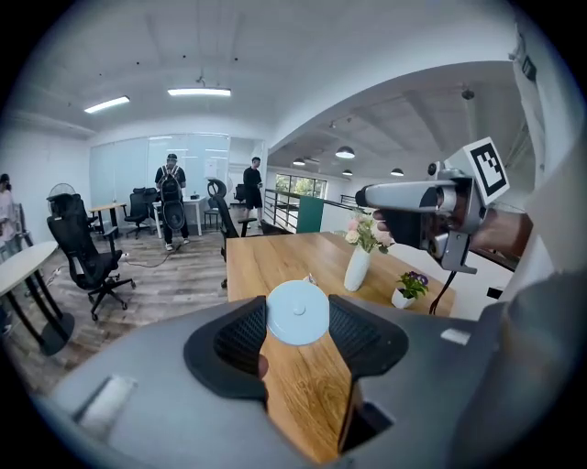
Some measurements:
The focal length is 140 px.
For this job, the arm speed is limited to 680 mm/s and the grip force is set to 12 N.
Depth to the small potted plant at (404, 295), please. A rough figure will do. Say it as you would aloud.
Thirty-eight centimetres.
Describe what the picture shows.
A gripper with black fingers holds a round, pale blue object near a wooden table with flowers on it, in an office with desks, black chairs and a few people in the background.
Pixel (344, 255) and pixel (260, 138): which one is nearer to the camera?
Pixel (344, 255).
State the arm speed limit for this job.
680 mm/s
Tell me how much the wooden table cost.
I can't tell the table's price from a photo.
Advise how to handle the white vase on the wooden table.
Grip its body gently and keep it upright so that it doesn't tip over or spill the flowers.
